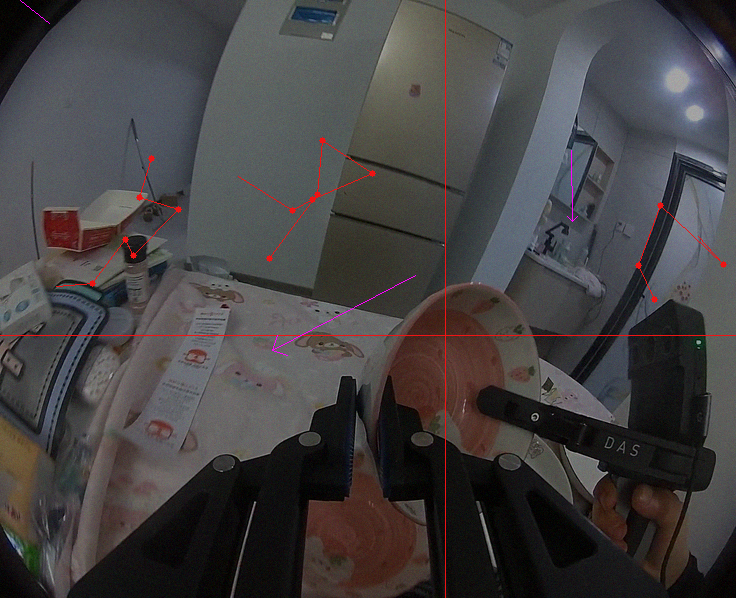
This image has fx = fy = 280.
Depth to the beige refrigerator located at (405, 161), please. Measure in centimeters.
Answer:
From where the picture was taken, the beige refrigerator located at (405, 161) is about 101.6 cm away.
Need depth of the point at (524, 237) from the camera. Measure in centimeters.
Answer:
The distance between the camera and the point at (524, 237) comes out to 128.4 cm.
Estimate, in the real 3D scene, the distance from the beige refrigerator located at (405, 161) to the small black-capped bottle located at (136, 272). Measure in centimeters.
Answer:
The distance of the beige refrigerator located at (405, 161) from the small black-capped bottle located at (136, 272) is about 102.3 cm.
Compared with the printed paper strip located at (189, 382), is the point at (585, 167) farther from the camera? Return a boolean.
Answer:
true
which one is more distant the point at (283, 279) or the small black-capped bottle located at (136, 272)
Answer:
Depth comparison of the point at (283, 279) and the small black-capped bottle located at (136, 272): the farther is the point at (283, 279).
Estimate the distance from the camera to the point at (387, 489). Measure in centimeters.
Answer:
The estimated depth of the point at (387, 489) from the camera is 6.6 cm.
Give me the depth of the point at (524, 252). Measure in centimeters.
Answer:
From the lens, the point at (524, 252) is about 133.4 cm away.
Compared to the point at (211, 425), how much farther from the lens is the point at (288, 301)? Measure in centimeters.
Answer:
The range offset of the point at (288, 301) beyond the point at (211, 425) is 22.5 cm.
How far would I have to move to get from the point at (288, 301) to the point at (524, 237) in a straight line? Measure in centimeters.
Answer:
As the crow flies, the point at (288, 301) to the point at (524, 237) is 131.3 cm.
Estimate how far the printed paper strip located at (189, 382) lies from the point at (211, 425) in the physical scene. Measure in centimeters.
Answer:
Measured point to point, the point at (211, 425) and the printed paper strip located at (189, 382) are 6.3 cm apart.
